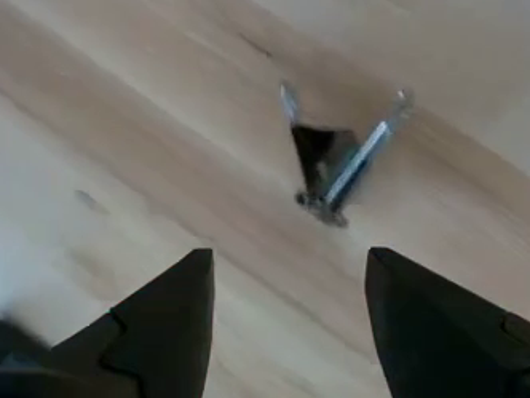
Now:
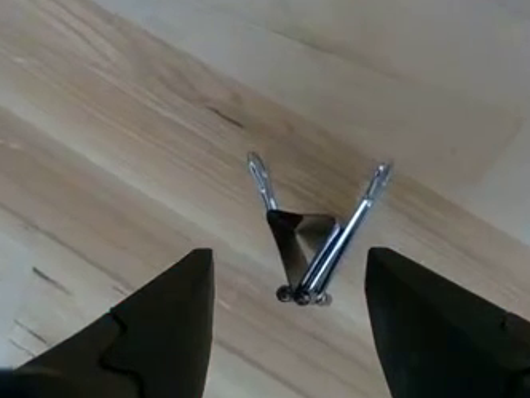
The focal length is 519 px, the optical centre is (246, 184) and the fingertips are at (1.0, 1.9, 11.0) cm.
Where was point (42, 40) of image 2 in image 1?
out of view
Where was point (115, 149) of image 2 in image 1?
[155, 76]
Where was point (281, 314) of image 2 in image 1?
[296, 236]
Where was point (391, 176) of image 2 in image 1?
[410, 110]
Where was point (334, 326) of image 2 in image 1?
[345, 252]
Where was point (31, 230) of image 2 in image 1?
[78, 154]
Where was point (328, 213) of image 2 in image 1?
[347, 128]
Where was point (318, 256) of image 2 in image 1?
[335, 175]
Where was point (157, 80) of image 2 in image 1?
[195, 10]
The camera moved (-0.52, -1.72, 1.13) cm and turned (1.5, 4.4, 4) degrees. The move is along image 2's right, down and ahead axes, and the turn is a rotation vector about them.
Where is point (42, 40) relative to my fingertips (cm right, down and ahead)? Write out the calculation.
Match in image 1: out of view, so can't triangulate
Depth by eye: about 14.8 cm
Right of the camera = (x - centre x) * depth / focal length = (42 - 246) * 14.8 / 519 = -5.8 cm
Down from the camera = (y - centre y) * depth / focal length = (40 - 184) * 14.8 / 519 = -4.1 cm
Offset = (right, down, depth) - fingertips = (-5.8, -4.1, 14.8) - (1.0, 1.9, 11.0) = (-6.8, -6.0, 3.8) cm
Would closing now pinch that exact spot? no
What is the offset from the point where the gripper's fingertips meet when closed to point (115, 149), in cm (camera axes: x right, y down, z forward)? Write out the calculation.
Match in image 1: (155, 76)
Lens distortion: small
Without the rotation = (155, 76) rotated by (-1.5, -4.4, -4) degrees = (107, 96)
Shift in y = 96 - 149 = -53 px
Pixels from centre = 96 - 184 = -88 px
Depth = (focal length * move down - pixels from centre * move ahead) / shift = (519 * (-1.72) - (-88) * 1.13) / (-53) = (-892.68 - (-99.44)) / (-53) = -793.24 / (-53) = 15.0 cm
Right of the camera = (x - centre x) * depth / focal length = (115 - 246) * 15.0 / 519 = -3.8 cm
Down from the camera = (y - centre y) * depth / focal length = (149 - 184) * 15.0 / 519 = -1.0 cm
Offset = (right, down, depth) - fingertips = (-3.8, -1.0, 15.0) - (1.0, 1.9, 11.0) = (-4.8, -2.9, 4.0) cm
Would closing now pinch that exact spot? no
